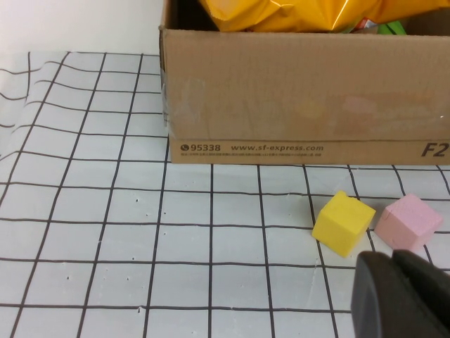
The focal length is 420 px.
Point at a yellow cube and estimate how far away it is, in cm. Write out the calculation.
Position in the image: (344, 220)
Edges: (326, 245), (357, 199)
Apparent size = sqrt((357 - 326)**2 + (245 - 199)**2) = 55 px
Physical size ~ 4.9 cm
Distance = focal length * physical size / apparent size = 420 * 4.9 / 55 = 37.4 cm
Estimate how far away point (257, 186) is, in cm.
43.9
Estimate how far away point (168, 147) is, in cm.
47.3
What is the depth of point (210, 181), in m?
0.441
